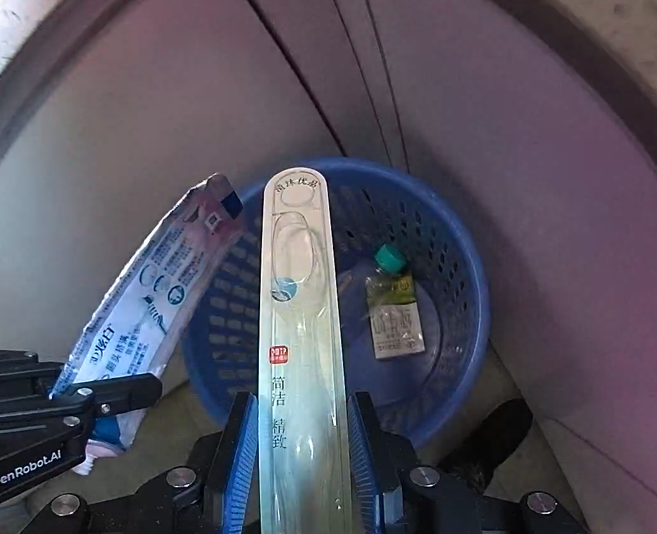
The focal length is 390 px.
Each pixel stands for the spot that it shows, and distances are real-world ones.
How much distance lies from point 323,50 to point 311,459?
0.275 metres

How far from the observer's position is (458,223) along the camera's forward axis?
272 mm

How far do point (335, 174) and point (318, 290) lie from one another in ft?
0.652

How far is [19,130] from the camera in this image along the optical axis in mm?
164

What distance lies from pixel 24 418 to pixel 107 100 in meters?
0.185

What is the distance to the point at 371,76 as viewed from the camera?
0.300m

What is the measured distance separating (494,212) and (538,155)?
0.367ft

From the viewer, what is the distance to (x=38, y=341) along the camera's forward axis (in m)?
0.336

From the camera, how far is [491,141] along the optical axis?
7.46 inches

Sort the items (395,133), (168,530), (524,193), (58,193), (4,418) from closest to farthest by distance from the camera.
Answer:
(168,530)
(4,418)
(524,193)
(58,193)
(395,133)

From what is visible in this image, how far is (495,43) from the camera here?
12.1cm

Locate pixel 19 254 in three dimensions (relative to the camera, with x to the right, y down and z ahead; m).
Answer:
(-0.240, -0.016, 0.235)

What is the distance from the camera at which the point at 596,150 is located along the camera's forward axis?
4.23 inches

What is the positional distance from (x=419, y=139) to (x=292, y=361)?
0.247m

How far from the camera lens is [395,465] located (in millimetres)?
82

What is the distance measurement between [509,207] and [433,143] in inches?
3.57

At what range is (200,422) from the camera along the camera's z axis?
0.882 m

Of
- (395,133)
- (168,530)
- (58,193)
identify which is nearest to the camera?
(168,530)

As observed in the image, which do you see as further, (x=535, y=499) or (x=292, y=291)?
(x=292, y=291)

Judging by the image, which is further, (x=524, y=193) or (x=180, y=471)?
(x=524, y=193)

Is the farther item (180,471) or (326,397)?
(326,397)

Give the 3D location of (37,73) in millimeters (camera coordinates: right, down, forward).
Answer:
(-150, -108, 144)

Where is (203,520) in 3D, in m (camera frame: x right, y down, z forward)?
(-0.025, 0.051, 0.063)
